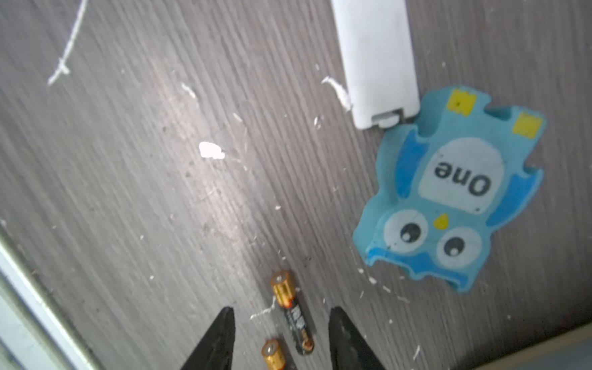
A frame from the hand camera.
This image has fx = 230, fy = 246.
**Tell me the distance between the camera and pixel column 497, row 134. Measure in centimeters. Leave out the unit.**
8.4

**Tell me the distance between the camera and pixel column 326, row 303. Measure in centimeters. Leave out the unit.**
12.0

**Tell me the distance between the camera and pixel column 442, row 175. Measure in centimeters. Leave out the unit.**
8.7

**Tell me the distance between the camera and pixel column 111, row 350. Measure in centimeters. Leave out the unit.**
12.4

**Tell me the distance between the camera and pixel column 137, row 278. Measure in centimeters. Leave out the unit.**
11.4

